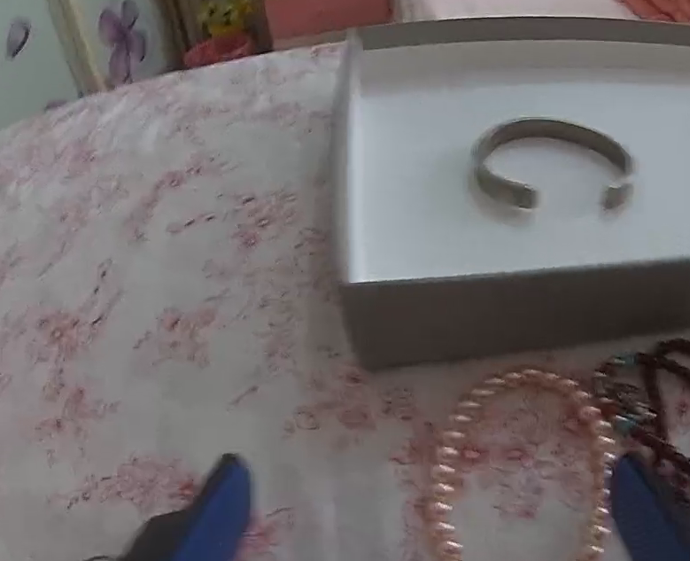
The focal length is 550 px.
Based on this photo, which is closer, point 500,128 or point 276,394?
point 276,394

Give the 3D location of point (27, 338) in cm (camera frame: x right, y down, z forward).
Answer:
(-13.2, 2.1, 19.6)

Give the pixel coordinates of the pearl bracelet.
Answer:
(515,498)

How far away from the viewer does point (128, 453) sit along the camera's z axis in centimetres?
15.0

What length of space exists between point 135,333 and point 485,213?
136 millimetres

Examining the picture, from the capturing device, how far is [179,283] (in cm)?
20.2

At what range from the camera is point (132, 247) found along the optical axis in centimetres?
22.4

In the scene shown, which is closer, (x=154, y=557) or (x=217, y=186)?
(x=154, y=557)

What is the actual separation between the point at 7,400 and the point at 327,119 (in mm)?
201

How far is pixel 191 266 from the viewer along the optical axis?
207 mm

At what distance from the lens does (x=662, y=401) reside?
0.131m

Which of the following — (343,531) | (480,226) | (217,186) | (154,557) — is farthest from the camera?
(217,186)

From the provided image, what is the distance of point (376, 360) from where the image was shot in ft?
0.504

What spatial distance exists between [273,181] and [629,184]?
151 millimetres

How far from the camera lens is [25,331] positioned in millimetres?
200

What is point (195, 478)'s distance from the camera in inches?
5.56

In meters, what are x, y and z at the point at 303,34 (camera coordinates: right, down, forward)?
(-0.171, -0.869, 1.791)

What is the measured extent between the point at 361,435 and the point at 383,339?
0.087 feet
